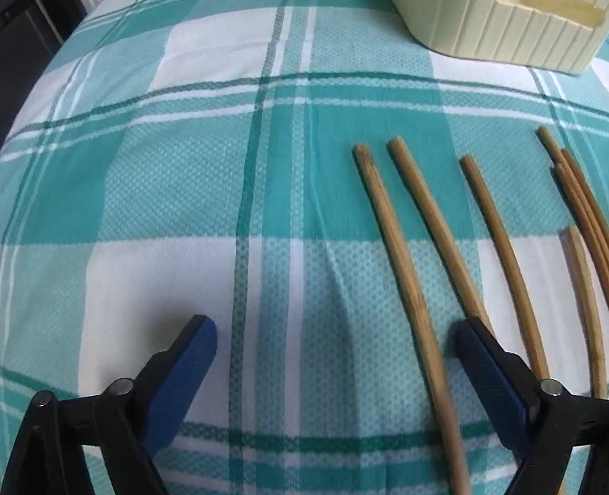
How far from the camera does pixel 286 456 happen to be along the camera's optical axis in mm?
98

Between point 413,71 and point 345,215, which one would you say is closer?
point 345,215

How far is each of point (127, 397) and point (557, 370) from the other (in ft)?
0.505

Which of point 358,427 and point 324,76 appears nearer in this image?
point 358,427

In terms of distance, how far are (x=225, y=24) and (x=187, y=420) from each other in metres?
0.237

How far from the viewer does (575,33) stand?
0.116 metres

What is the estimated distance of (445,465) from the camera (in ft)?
0.299

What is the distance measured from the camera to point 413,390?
10.2 cm

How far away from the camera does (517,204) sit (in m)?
0.122

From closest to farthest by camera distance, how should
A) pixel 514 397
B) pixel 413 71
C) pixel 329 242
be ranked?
1. pixel 514 397
2. pixel 329 242
3. pixel 413 71

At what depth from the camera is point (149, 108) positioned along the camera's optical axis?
160 millimetres

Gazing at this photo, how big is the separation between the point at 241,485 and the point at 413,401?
0.237 feet

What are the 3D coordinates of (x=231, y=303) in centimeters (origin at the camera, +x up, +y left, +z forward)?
(-2.1, 2.8, 11.9)

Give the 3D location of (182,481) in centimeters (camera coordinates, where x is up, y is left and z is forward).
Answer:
(-9.3, 5.1, 9.6)

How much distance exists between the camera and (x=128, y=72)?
6.97 inches

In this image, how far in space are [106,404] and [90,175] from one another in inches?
5.33

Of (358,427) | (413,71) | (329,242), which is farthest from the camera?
(413,71)

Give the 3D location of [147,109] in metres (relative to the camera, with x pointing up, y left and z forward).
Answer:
(0.079, 0.094, 0.159)

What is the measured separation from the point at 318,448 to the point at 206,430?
0.042m

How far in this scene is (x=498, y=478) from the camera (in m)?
0.085

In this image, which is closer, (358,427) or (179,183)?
(358,427)

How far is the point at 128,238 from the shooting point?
0.132 metres

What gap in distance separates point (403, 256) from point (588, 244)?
0.100 m
